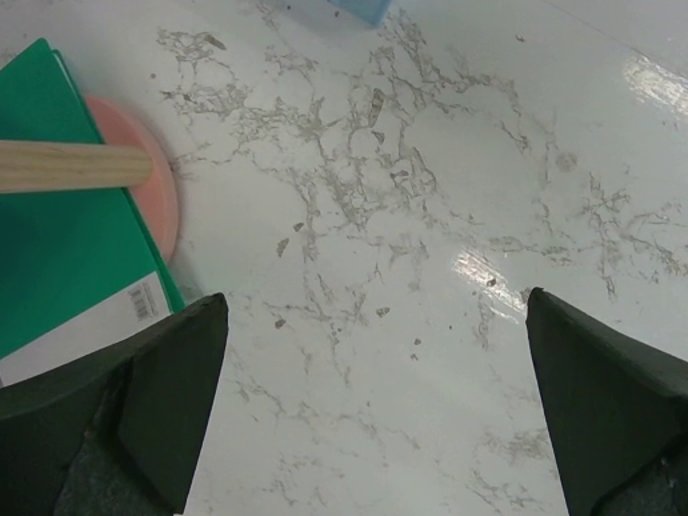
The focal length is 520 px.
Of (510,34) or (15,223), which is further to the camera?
(15,223)

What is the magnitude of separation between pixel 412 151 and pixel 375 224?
59 millimetres

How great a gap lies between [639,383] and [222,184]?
0.372 m

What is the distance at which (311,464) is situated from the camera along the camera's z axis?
0.436m

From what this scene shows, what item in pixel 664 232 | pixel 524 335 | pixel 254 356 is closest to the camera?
pixel 664 232

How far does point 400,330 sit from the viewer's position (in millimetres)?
389

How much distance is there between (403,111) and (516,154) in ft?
0.273

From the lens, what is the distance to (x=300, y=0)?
1.212 ft

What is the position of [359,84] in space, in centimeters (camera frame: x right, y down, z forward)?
(1.1, -12.3, 36.7)

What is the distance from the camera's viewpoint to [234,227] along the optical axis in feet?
1.376

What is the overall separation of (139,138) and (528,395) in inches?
13.46

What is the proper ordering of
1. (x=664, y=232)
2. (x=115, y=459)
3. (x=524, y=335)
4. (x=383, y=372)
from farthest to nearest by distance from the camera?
1. (x=383, y=372)
2. (x=524, y=335)
3. (x=664, y=232)
4. (x=115, y=459)

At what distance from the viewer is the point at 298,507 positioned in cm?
44.7

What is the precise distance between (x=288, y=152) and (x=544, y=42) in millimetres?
194

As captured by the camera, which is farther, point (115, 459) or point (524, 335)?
point (524, 335)

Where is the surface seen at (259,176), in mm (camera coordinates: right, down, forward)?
(-64, -63, 405)

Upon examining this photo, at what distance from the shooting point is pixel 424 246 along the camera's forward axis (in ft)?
1.221

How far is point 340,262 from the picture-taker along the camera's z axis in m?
0.395

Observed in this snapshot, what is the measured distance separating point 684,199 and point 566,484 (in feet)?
0.885

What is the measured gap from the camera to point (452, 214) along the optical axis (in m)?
0.361

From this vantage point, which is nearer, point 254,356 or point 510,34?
point 510,34

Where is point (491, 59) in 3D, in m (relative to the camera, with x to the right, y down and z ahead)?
(0.097, -0.132, 0.335)

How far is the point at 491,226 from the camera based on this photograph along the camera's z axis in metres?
0.354
